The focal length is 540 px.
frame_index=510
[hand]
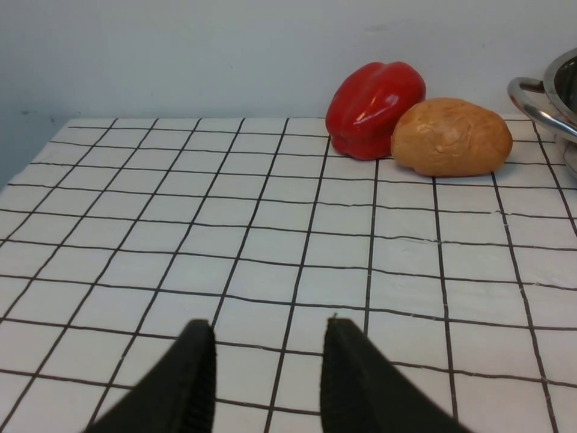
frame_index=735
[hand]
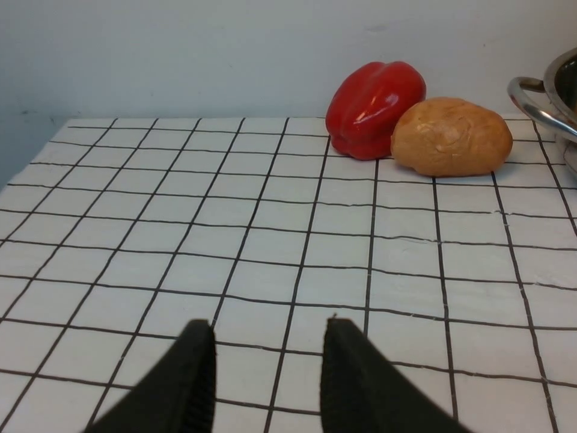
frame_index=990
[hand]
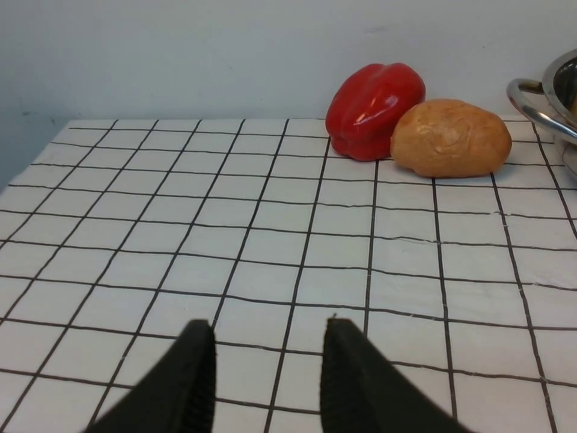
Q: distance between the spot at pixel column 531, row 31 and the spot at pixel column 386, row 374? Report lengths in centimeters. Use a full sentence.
Measured point to point, the spot at pixel column 531, row 31 and the spot at pixel column 386, row 374 are 51.4 cm apart.
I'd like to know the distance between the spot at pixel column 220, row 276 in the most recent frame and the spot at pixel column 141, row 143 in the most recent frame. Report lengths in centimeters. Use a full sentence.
The Euclidean distance from the spot at pixel column 220, row 276 in the most recent frame to the spot at pixel column 141, row 143 in the most recent frame measures 22.8 cm.
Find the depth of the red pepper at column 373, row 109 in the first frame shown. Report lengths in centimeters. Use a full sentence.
The camera is separated from the red pepper at column 373, row 109 in the first frame shown by 46.7 cm.
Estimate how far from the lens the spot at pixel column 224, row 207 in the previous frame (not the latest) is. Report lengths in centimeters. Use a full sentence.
The camera sees the spot at pixel column 224, row 207 in the previous frame (not the latest) at a depth of 43.7 cm.
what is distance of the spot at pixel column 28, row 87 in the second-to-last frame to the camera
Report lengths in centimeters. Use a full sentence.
The estimated depth of the spot at pixel column 28, row 87 in the second-to-last frame from the camera is 58.0 cm.
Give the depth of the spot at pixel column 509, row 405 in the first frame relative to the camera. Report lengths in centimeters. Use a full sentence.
Looking through the camera, the spot at pixel column 509, row 405 in the first frame is about 28.3 cm away.
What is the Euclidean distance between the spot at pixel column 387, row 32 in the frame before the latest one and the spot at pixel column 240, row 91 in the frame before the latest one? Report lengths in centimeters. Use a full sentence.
The spot at pixel column 387, row 32 in the frame before the latest one and the spot at pixel column 240, row 91 in the frame before the latest one are 15.5 cm apart.
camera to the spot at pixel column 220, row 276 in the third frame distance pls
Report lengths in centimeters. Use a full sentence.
In camera coordinates, the spot at pixel column 220, row 276 in the third frame has a depth of 37.0 cm.
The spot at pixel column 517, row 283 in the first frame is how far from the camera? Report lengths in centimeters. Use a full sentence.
The distance between the lens and the spot at pixel column 517, row 283 in the first frame is 35.8 cm.
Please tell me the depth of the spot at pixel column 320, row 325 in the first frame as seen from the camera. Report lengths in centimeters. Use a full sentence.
The spot at pixel column 320, row 325 in the first frame lies at roughly 32.9 cm from the camera.
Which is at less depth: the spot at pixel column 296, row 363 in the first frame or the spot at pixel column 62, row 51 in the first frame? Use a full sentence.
Of the spot at pixel column 296, row 363 in the first frame and the spot at pixel column 62, row 51 in the first frame, nearest the camera position is the spot at pixel column 296, row 363 in the first frame.
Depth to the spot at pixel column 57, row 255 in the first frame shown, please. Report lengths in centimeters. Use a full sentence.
The depth at the spot at pixel column 57, row 255 in the first frame shown is 38.8 cm.
